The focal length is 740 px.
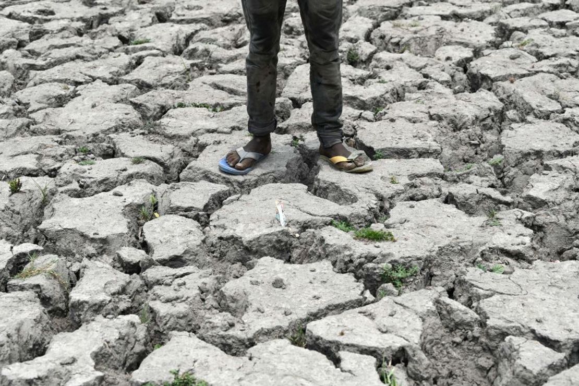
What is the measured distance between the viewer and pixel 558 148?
4.14 meters

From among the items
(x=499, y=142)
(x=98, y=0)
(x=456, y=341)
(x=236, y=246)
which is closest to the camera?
(x=456, y=341)

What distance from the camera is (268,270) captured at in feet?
10.5

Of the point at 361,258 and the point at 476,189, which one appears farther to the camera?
the point at 476,189

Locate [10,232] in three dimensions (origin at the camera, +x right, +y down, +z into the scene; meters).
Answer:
(-1.33, 0.19, 3.54)

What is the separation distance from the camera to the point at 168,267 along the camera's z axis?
3.27 meters

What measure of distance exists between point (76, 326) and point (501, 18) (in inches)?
182

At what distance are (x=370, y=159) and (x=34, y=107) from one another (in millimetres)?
2330

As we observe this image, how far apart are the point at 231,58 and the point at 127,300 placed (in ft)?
10.2

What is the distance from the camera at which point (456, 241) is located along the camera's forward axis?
131 inches

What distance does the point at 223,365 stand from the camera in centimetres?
264

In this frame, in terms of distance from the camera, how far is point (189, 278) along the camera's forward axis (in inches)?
124

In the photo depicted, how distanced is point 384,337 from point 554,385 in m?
0.60

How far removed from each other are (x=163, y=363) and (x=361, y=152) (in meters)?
1.82

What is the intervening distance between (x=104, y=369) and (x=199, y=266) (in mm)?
751

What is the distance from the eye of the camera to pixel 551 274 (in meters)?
3.12

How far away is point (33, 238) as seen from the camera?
3.53m

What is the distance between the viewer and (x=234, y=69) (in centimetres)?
555

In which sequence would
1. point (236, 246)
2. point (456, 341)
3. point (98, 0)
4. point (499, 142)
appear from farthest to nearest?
point (98, 0)
point (499, 142)
point (236, 246)
point (456, 341)

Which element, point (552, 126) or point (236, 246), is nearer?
point (236, 246)

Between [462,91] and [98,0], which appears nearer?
[462,91]

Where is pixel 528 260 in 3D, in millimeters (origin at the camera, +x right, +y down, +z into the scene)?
(1054, 296, 3283)

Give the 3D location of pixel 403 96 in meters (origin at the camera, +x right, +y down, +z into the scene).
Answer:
(0.78, -0.66, 5.04)
